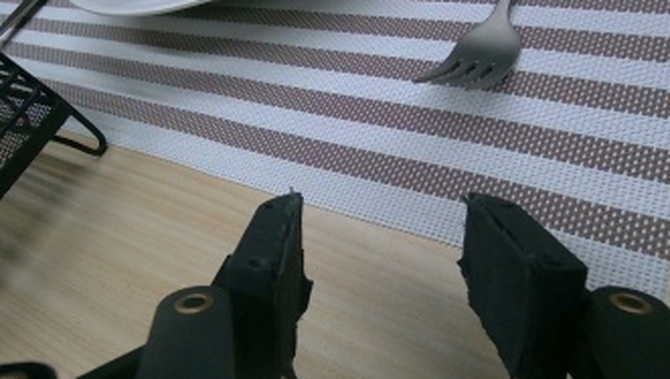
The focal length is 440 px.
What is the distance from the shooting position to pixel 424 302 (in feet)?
0.408

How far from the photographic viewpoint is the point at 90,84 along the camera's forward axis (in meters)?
0.237

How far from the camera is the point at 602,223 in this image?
0.120 metres

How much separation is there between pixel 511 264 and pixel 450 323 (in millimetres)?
51

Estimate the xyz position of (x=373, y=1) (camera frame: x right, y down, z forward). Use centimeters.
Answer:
(1.8, -8.6, 20.1)

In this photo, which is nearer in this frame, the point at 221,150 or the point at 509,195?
the point at 509,195

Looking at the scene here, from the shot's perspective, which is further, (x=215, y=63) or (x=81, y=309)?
(x=215, y=63)

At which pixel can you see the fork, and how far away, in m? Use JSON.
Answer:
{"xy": [482, 47], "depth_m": 0.162}

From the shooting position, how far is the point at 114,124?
21.2 centimetres

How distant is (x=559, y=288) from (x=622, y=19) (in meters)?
0.133

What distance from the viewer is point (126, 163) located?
0.195 m

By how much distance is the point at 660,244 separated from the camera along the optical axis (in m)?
0.113

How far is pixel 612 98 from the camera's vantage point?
13.9 centimetres

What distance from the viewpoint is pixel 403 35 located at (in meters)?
0.183

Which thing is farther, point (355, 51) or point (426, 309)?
point (355, 51)

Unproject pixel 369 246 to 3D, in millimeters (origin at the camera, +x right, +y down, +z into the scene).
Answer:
(11, 18, 139)

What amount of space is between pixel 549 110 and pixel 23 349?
202 mm

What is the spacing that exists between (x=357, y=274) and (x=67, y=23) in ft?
0.867
